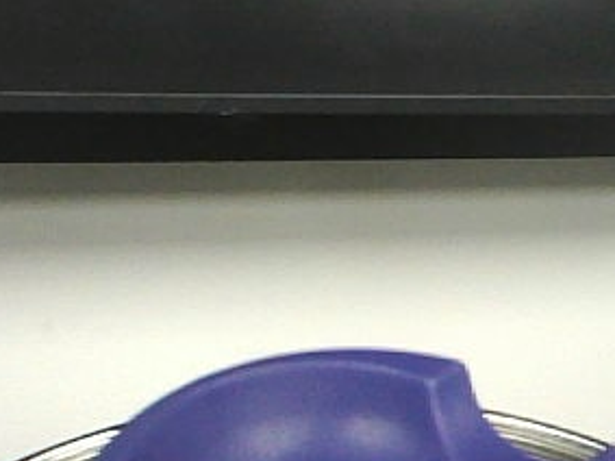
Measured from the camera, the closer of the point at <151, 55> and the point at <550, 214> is the point at <151, 55>.
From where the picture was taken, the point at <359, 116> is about thirty-six centimetres away.
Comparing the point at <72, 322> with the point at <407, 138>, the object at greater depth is the point at <72, 322>.
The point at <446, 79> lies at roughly thirty-eight centimetres from the camera.
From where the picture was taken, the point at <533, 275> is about forty-six centimetres away.
